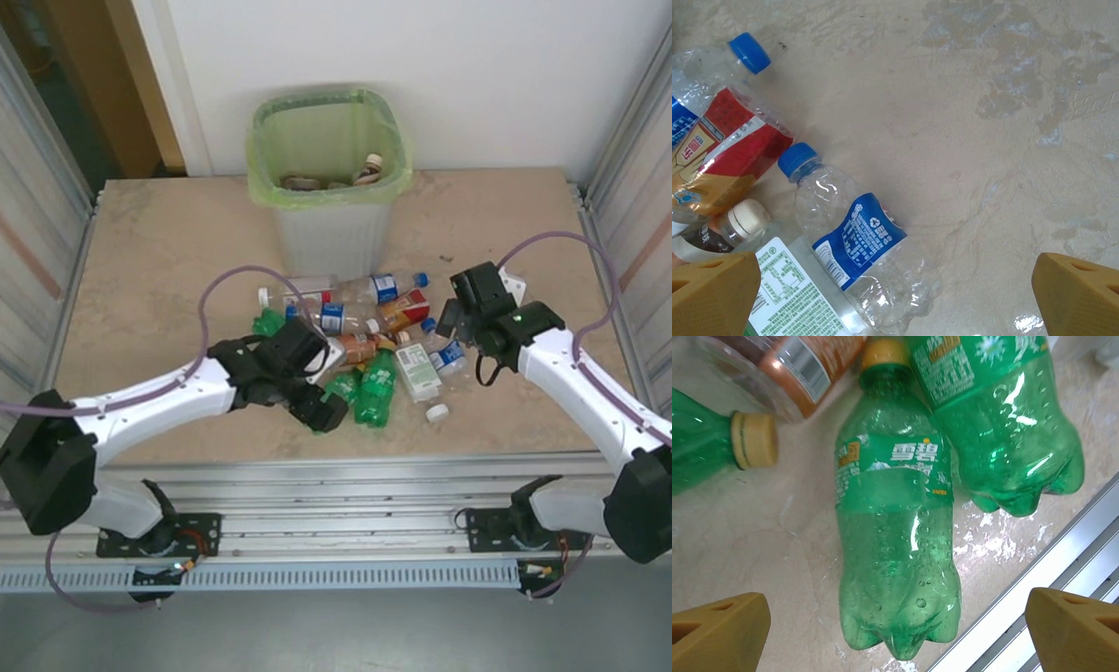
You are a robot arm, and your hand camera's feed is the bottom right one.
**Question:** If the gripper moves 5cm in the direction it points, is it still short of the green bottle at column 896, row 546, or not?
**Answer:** no

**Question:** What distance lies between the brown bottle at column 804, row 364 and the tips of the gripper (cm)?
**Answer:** 10.5

